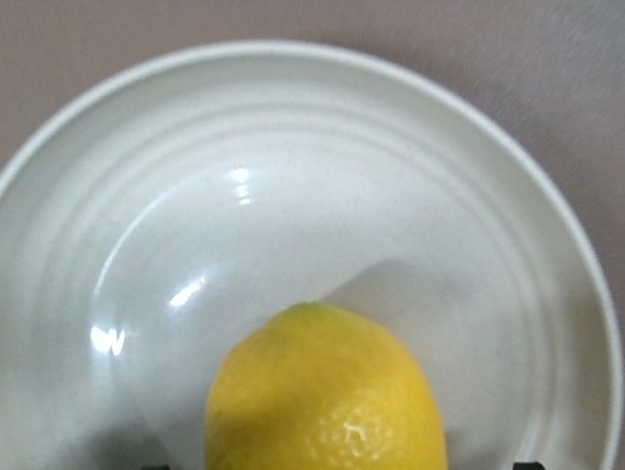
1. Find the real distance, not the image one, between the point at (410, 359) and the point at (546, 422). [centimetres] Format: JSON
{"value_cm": 5.4}
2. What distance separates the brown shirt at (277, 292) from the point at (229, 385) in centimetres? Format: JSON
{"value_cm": null}
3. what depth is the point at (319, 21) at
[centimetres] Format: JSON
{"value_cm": 18.0}
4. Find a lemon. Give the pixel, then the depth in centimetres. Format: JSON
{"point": [326, 455], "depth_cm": 12.6}
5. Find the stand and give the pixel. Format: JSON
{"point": null}
